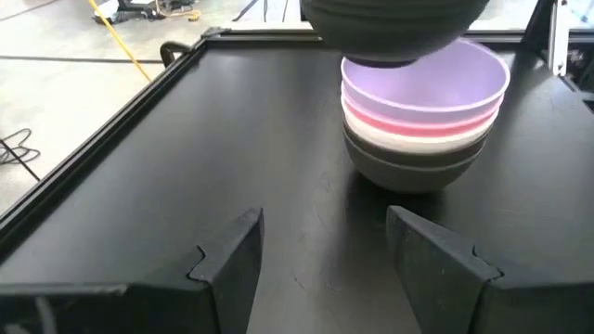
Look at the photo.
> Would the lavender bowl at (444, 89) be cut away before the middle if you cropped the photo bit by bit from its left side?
No.
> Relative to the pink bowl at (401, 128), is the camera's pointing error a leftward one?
Yes.
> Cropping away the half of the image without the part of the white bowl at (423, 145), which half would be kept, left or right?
Right.
